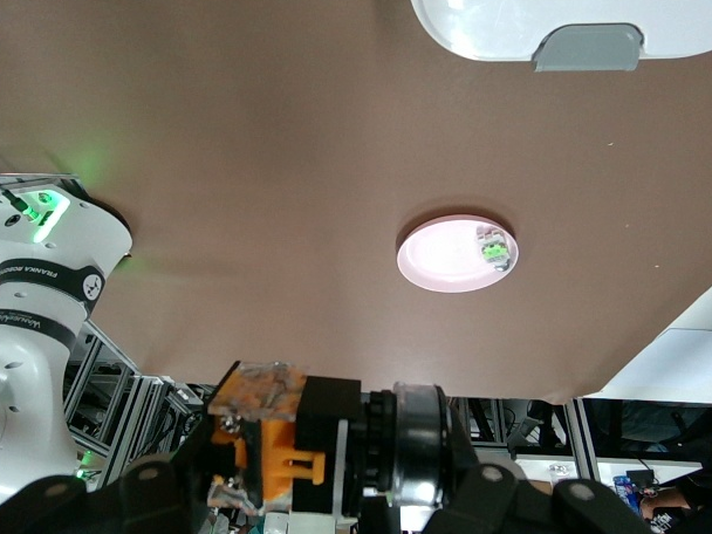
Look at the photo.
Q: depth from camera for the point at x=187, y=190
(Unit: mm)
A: 629 millimetres from the camera.
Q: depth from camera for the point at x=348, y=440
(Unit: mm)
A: 115 millimetres from the camera.
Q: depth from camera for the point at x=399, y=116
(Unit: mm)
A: 512 millimetres from the camera.
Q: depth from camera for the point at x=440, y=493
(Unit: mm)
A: 121 millimetres from the camera.
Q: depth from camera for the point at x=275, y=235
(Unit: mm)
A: 699 millimetres from the camera.
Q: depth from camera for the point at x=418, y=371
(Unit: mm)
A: 1080 millimetres from the camera.
